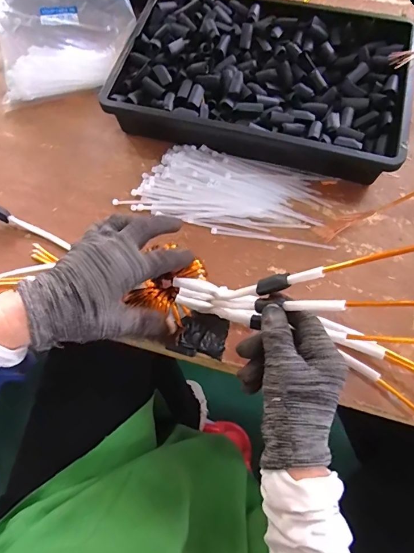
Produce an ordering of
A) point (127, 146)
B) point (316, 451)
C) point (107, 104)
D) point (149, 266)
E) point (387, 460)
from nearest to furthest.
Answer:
point (316, 451) < point (149, 266) < point (107, 104) < point (127, 146) < point (387, 460)

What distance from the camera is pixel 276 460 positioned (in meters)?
0.281

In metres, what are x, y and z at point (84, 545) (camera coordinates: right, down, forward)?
(-0.129, 0.283, 0.399)

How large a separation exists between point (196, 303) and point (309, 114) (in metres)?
0.282

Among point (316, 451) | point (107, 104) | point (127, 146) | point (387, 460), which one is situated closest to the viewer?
point (316, 451)

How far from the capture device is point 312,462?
0.891 ft

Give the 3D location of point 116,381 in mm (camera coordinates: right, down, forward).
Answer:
(-133, 153, 550)

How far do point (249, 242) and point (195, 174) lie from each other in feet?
0.366

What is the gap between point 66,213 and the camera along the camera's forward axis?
467 millimetres

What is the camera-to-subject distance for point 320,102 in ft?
1.524

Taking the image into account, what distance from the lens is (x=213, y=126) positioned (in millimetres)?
438

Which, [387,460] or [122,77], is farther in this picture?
[387,460]

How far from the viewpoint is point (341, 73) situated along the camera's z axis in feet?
1.558

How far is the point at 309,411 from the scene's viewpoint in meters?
0.280

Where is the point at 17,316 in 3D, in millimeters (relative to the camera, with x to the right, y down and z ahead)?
(-146, 30, 286)

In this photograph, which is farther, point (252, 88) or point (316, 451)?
point (252, 88)

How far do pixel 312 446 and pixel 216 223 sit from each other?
26.6cm

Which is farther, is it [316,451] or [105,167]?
[105,167]

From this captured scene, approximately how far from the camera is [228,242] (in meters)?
0.446

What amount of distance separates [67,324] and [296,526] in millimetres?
223

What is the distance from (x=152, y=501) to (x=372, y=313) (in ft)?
1.111

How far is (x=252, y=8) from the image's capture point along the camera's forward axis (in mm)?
497

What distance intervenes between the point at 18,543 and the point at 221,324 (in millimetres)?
310
